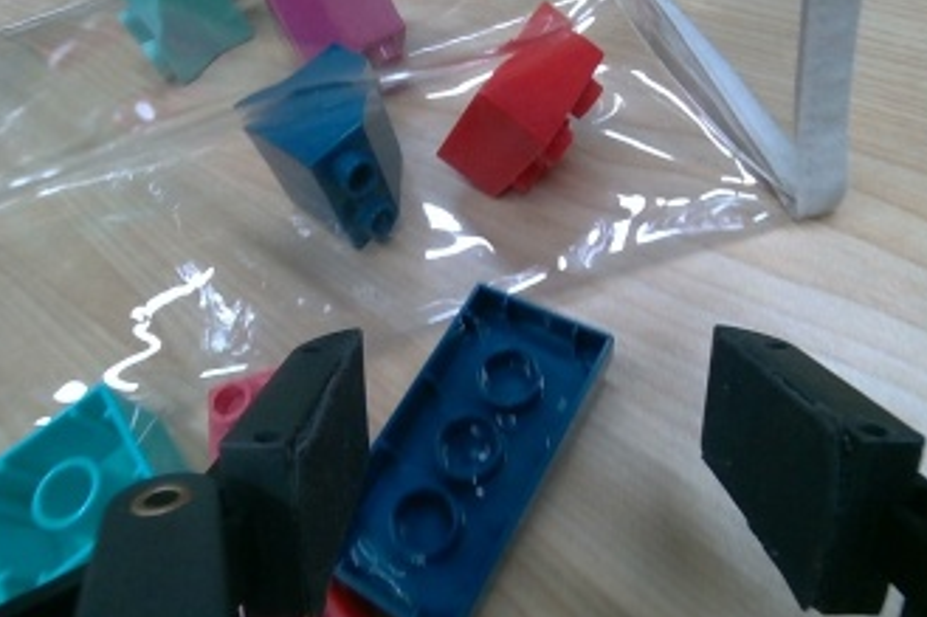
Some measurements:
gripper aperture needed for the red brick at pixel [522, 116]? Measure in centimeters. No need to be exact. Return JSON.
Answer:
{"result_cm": 2}
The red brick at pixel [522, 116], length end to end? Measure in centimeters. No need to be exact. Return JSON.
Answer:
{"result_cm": 4}
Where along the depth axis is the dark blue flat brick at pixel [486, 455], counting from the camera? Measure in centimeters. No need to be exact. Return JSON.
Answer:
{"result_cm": 12}
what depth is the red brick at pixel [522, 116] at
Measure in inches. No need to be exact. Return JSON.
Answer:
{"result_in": 5}
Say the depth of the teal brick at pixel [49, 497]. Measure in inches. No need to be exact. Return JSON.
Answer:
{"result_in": 5}
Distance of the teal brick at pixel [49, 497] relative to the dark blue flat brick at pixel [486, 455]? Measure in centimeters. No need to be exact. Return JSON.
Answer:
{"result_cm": 8}
